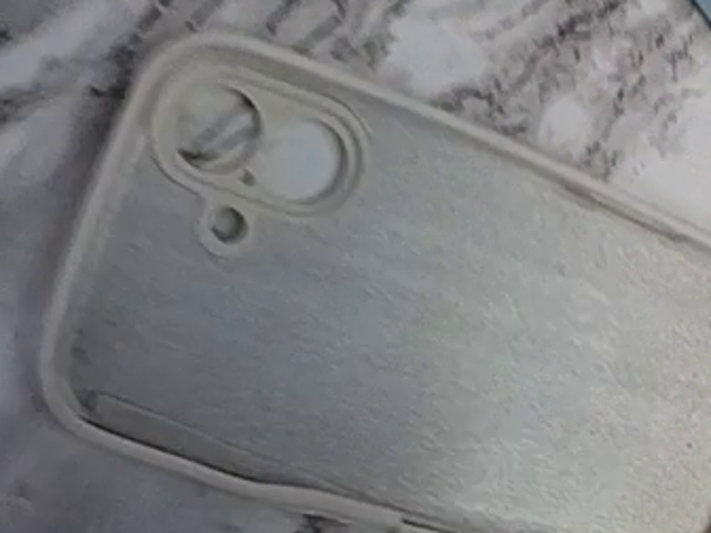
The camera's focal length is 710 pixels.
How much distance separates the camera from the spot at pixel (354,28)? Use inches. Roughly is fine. I'd say 5 inches.
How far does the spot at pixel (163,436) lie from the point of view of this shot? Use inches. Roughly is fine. The camera is 5 inches from the spot at pixel (163,436).
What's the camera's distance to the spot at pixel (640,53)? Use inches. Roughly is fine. Depth: 6 inches.
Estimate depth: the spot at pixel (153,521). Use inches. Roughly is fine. The depth is 5 inches.
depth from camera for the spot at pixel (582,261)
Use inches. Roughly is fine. Depth: 6 inches.
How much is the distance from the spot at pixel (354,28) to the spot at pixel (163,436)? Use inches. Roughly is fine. approx 3 inches
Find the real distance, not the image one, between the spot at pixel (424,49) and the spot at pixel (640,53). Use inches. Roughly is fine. The distance is about 2 inches.
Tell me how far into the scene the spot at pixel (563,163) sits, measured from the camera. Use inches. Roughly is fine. Looks like 6 inches.
